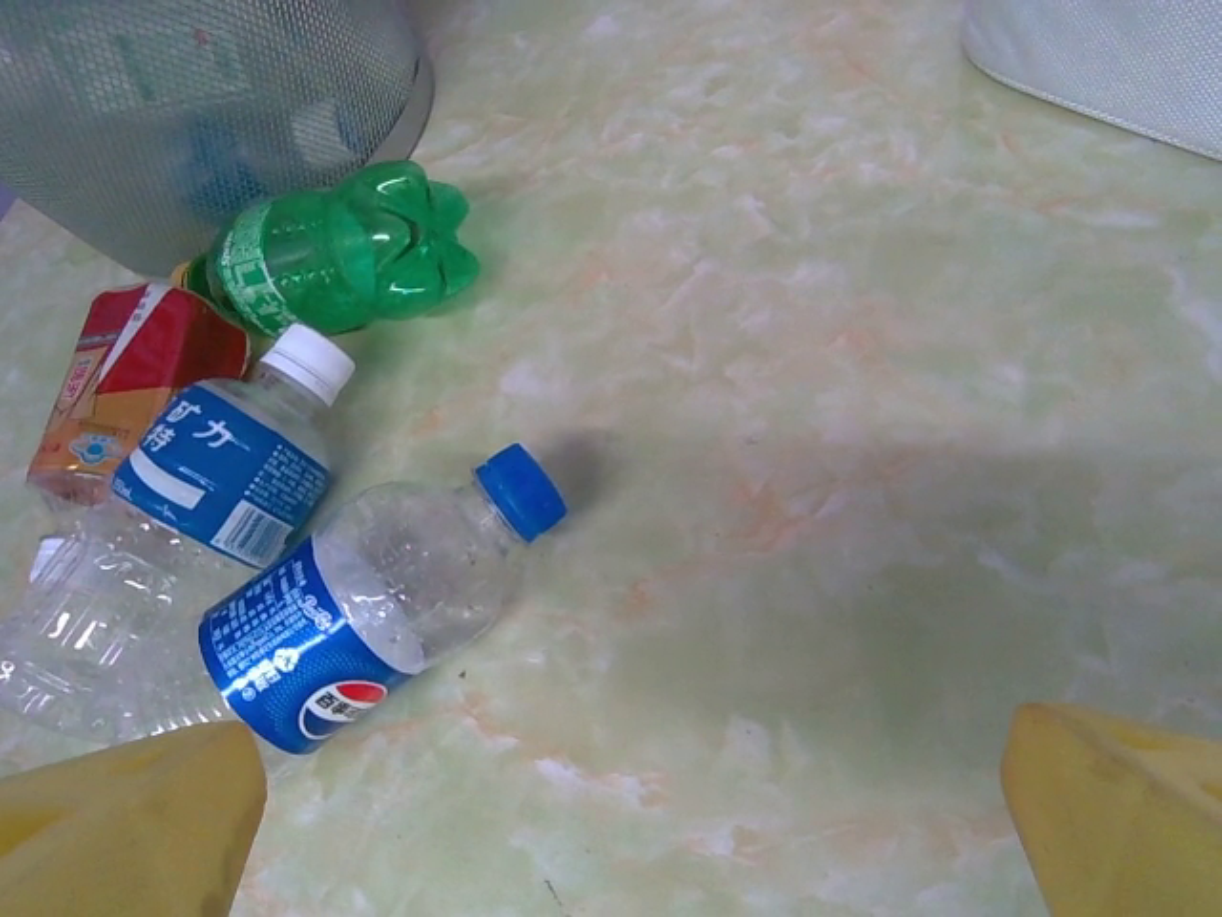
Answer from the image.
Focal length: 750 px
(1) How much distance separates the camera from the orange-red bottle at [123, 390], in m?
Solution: ~0.300 meters
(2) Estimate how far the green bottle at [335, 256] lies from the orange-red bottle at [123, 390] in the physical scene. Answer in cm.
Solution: ~10.4 centimeters
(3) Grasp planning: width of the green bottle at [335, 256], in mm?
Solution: ~58 millimeters
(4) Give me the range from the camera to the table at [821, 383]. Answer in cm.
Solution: ~25.6 centimeters
